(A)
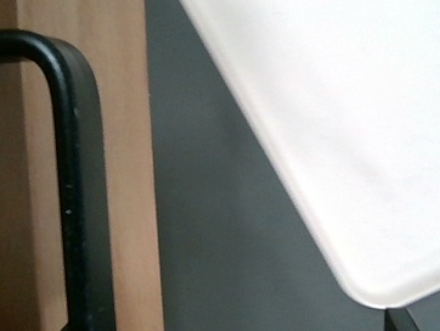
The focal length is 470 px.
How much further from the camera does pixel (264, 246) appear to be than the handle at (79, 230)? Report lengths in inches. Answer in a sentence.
Pixel (264, 246) is farther by 11 in.
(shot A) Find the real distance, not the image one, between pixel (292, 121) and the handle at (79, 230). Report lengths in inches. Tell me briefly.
11 in or so.
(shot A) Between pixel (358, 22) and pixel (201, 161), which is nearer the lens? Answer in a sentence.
The closer one is pixel (358, 22).
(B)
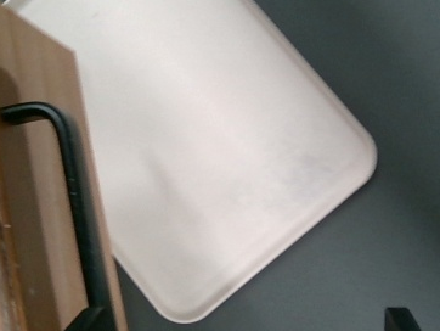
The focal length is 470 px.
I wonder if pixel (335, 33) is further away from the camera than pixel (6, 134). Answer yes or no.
Yes.
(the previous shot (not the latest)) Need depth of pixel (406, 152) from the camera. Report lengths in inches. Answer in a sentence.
I'd say 14 in.
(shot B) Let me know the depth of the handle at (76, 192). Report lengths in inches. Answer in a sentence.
Its depth is about 9 in.
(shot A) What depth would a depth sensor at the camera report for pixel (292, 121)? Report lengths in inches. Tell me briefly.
15 in or so.
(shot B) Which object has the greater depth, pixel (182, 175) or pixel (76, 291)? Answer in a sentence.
My answer is pixel (182, 175).
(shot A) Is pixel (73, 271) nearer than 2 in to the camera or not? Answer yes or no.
No.
